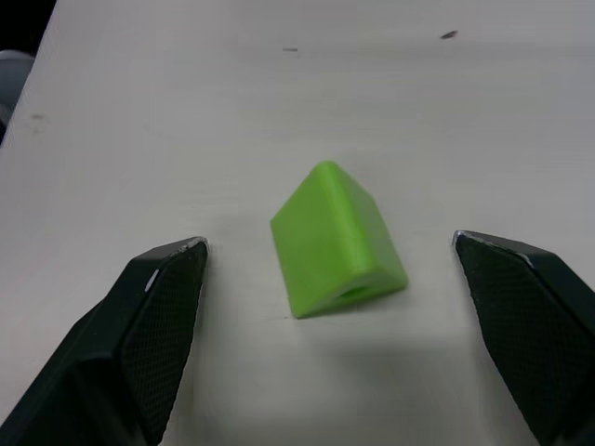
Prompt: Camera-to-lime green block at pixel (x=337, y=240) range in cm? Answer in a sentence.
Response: Its depth is about 7.6cm.

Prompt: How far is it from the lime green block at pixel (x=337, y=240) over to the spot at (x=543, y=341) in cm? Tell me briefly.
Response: approx 4.2cm

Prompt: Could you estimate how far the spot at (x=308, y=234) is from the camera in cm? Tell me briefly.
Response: 8.4cm.

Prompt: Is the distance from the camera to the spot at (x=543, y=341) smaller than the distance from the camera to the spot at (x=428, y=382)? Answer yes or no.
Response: Yes

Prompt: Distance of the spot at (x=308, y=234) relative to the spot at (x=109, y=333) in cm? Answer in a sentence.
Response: I'd say 4.4cm.

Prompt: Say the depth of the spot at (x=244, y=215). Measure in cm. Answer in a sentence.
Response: The camera is 10.7cm from the spot at (x=244, y=215).

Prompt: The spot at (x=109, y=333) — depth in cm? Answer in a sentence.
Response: It's roughly 5.8cm from the lens.

